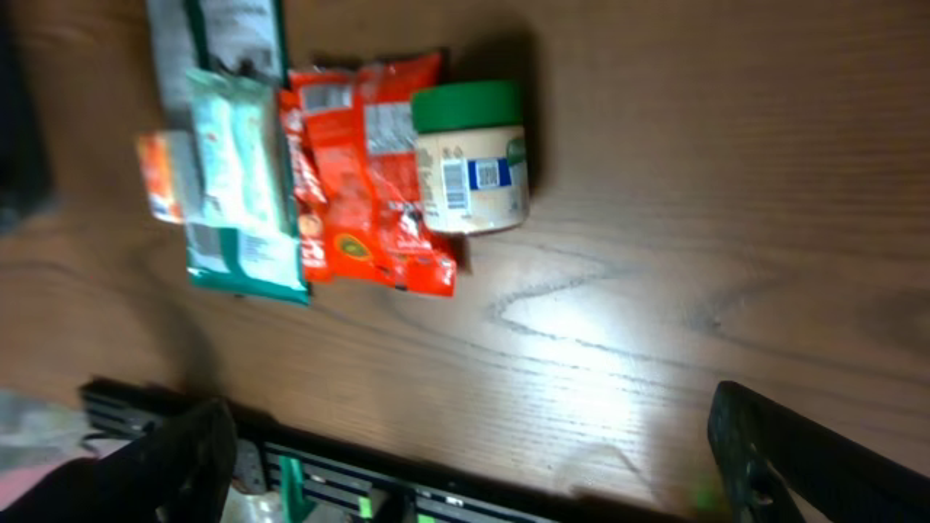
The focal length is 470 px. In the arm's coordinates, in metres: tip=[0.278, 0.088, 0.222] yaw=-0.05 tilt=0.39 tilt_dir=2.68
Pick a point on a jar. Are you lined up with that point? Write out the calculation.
Jar: pixel (467, 115)
Where the gripper would land: (591, 221)
Offset right in the picture ≈ -0.062 m
Offset up in the picture ≈ 0.065 m
Picture right, in the arm's axes = (cos(yaw), sin(yaw)) = (cos(-0.05), sin(-0.05)) = (0.999, -0.050)
Picture up, in the arm's axes = (-sin(yaw), cos(yaw)) = (0.050, 0.999)
Move = offset right * picture right + offset up * picture up = -0.062 * (0.999, -0.050) + 0.065 * (0.050, 0.999) = (-0.059, 0.068) m
Target = tip + move = (0.278, 0.088) + (-0.059, 0.068) = (0.219, 0.156) m
Distance to move = sqrt((-0.059)^2 + 0.068^2) = 0.090 m
Lined up (within 0.02 m)? 0.090 >= 0.02, so no
